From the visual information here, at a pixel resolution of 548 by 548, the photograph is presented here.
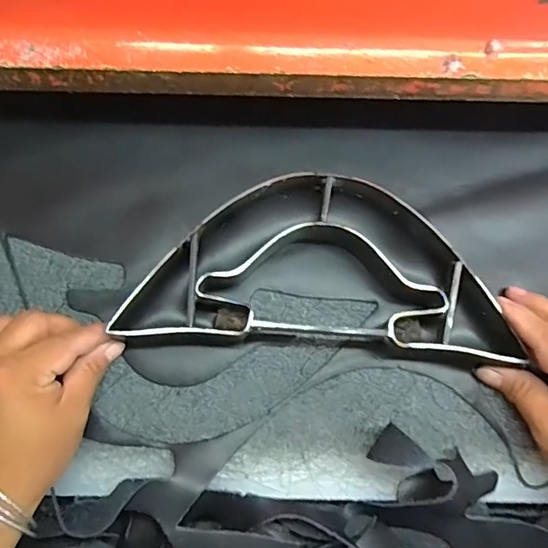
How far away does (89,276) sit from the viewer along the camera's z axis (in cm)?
36.2

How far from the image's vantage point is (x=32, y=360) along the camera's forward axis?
0.946 feet

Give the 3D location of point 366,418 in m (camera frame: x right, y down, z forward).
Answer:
(0.062, 0.098, 0.348)

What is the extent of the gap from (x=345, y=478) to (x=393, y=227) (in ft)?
0.582

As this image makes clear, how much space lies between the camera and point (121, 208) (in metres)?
0.375

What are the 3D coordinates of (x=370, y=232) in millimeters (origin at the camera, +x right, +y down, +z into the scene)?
(68, -29, 375)

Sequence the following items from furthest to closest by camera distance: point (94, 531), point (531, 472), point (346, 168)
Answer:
point (346, 168) → point (531, 472) → point (94, 531)

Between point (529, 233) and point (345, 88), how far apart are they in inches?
6.89

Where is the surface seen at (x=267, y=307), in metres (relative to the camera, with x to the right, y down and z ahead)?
(-0.005, 0.024, 0.366)

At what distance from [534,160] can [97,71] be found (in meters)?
0.327

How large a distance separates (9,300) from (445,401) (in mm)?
308

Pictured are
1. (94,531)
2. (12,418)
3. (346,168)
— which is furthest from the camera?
(346,168)

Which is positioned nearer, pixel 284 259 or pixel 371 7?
pixel 371 7

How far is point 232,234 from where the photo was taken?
14.52 inches

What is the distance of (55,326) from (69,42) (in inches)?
7.17

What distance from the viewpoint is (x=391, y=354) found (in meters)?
0.361

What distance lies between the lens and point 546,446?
32.0 cm

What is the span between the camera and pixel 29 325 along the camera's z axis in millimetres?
304

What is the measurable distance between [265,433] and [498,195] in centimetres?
24.9

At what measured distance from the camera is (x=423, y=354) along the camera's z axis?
0.361 metres

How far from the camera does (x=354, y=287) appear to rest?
0.376m

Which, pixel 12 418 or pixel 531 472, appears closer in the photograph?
pixel 12 418

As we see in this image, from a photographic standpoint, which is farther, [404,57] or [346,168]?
[346,168]
